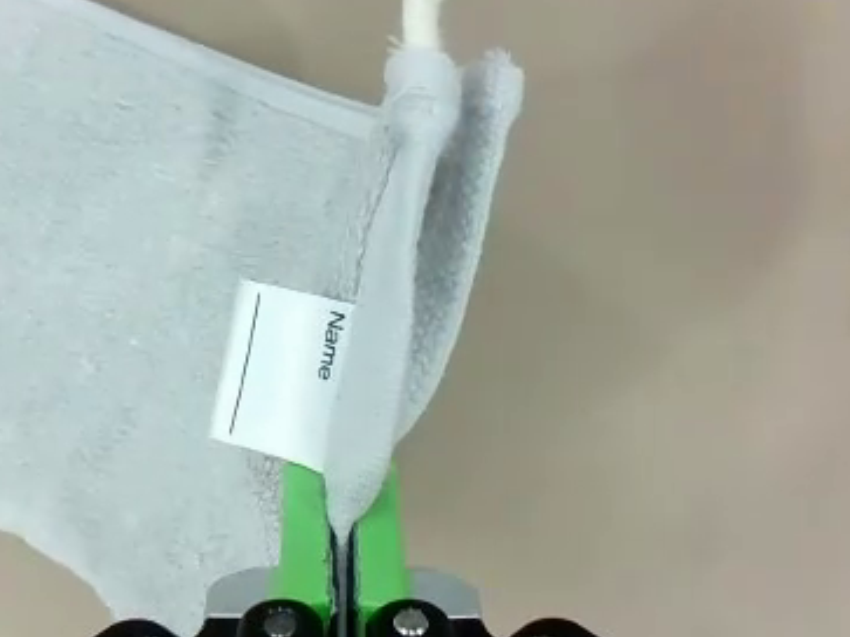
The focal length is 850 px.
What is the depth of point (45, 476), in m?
0.283
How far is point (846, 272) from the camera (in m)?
0.303
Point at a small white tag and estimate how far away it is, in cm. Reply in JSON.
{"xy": [275, 378], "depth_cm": 14.0}
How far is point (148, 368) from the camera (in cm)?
27.9
